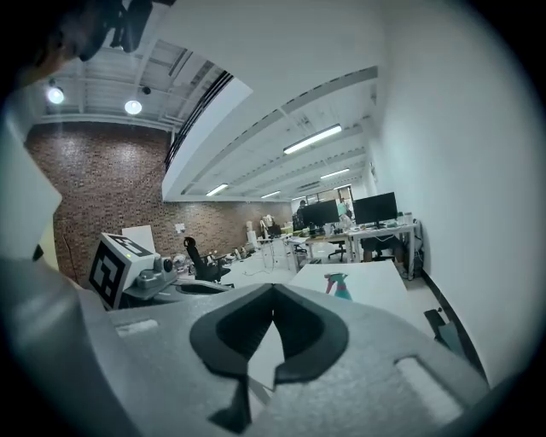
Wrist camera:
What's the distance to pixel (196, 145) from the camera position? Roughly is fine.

5 feet

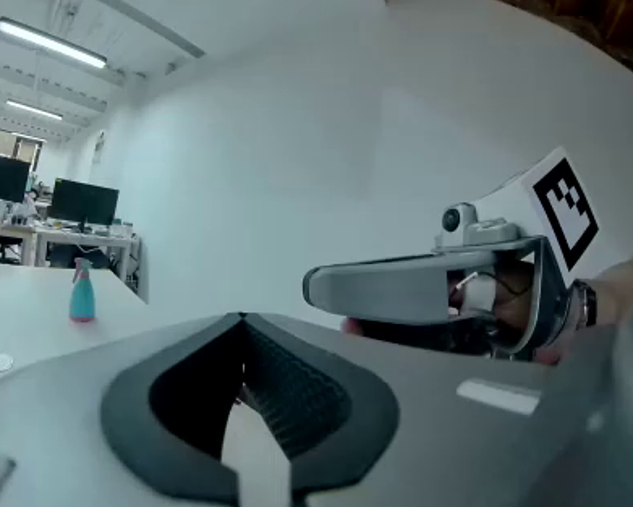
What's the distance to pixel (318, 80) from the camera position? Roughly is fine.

4 feet

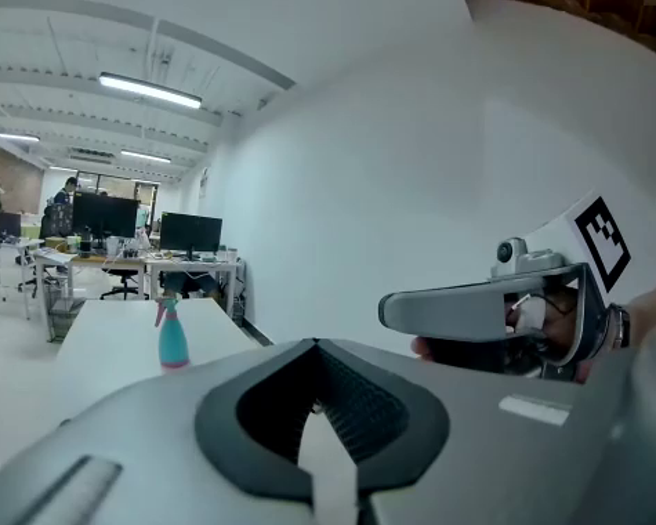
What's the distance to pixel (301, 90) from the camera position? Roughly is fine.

5 feet

